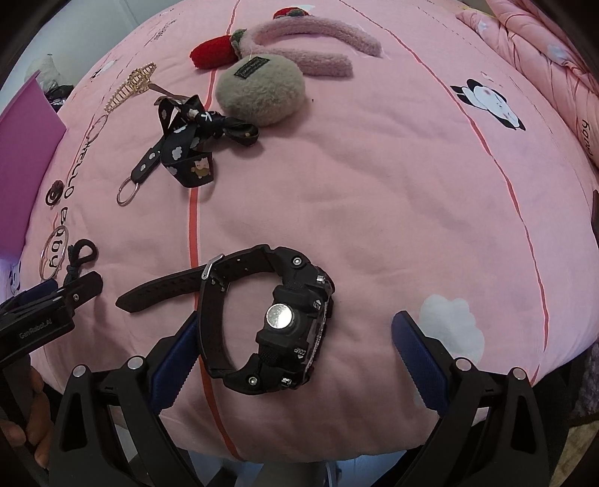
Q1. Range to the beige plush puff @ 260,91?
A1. Somewhere near 12.6 cm.

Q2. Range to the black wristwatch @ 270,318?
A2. Somewhere near 8.0 cm.

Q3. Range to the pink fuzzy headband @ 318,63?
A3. Somewhere near 15.4 cm.

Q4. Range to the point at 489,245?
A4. Somewhere near 11.9 cm.

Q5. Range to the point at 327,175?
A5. Somewhere near 14.0 cm.

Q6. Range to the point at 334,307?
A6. Somewhere near 12.0 cm.

